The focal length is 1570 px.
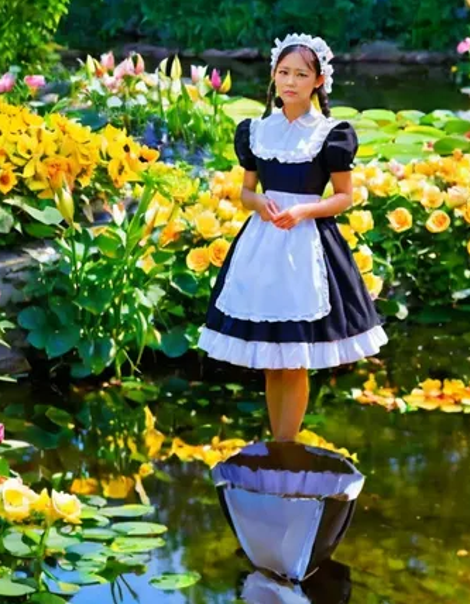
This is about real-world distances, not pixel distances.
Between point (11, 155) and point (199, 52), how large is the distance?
10.9 meters

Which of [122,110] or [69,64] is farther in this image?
[69,64]

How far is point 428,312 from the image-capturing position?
23.1 feet

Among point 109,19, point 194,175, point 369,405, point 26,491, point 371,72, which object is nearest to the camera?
point 26,491

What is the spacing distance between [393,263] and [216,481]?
2.54 metres

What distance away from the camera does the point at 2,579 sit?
12.9 ft

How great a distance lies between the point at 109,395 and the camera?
6.02 m

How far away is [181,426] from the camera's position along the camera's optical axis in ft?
18.8

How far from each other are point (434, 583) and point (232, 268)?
3.72 feet

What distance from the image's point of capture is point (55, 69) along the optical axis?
33.2 ft

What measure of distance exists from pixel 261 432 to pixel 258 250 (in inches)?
43.2

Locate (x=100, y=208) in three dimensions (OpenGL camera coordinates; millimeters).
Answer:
(-561, 392, -6567)

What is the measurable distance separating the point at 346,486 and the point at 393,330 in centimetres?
229

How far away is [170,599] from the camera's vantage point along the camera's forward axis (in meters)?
4.28

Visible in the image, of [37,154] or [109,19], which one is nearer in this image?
[37,154]

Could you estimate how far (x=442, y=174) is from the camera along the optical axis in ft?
23.9

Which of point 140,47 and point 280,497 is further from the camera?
point 140,47

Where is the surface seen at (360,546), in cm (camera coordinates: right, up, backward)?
(37, -72, -464)

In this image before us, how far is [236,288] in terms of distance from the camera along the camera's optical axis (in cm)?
477

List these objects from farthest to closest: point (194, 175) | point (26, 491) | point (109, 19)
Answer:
point (109, 19) > point (194, 175) > point (26, 491)

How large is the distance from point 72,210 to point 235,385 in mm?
1000

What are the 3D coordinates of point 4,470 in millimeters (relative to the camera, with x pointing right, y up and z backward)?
(-585, -428, -4017)

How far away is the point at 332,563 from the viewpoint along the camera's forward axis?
4.50m
